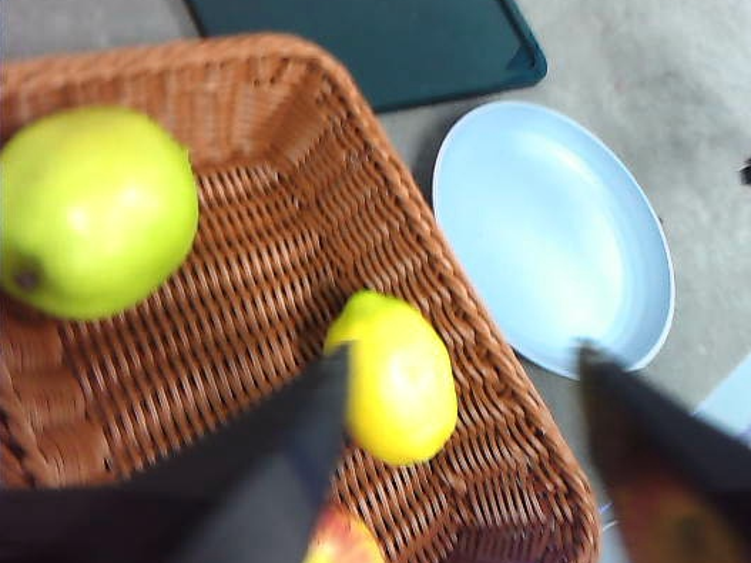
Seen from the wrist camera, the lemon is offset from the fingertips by 1.1 inches left.
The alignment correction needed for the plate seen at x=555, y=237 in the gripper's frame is 2.5 inches right and 3.7 inches down.
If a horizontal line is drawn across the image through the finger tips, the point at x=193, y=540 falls below it.
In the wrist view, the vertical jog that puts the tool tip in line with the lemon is 3.3 inches down.
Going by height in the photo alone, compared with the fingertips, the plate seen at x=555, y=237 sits higher.
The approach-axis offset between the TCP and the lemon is 4.7 inches.
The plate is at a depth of 18.2 inches.
